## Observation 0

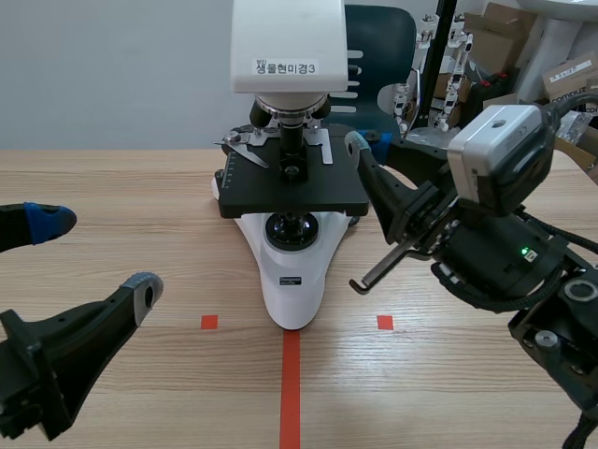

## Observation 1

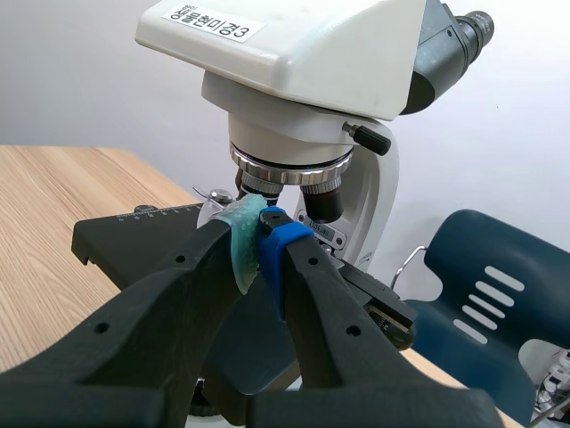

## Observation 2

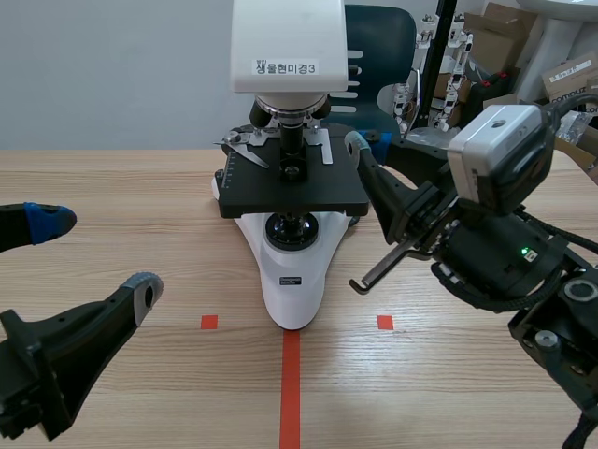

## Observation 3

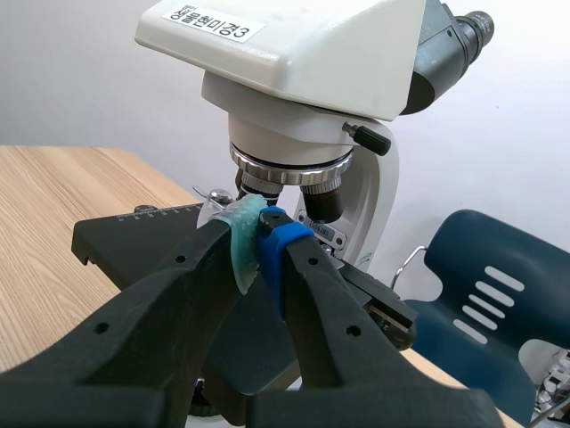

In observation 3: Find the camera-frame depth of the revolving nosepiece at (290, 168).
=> 6.7 inches.
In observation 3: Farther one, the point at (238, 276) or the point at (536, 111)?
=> The point at (536, 111) is further away.
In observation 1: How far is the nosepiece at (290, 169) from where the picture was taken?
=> The nosepiece at (290, 169) sits about 6.6 inches away.
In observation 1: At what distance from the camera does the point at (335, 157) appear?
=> Roughly 6.9 inches from the viewpoint.
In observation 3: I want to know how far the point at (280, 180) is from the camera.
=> About 6.8 inches.
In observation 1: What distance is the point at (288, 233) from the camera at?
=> About 4.1 inches.
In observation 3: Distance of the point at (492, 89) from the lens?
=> It's 40.3 inches away.
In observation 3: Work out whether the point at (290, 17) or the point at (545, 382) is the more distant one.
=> It would be the point at (545, 382).
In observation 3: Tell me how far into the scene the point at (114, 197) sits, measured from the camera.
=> It's 23.6 inches away.
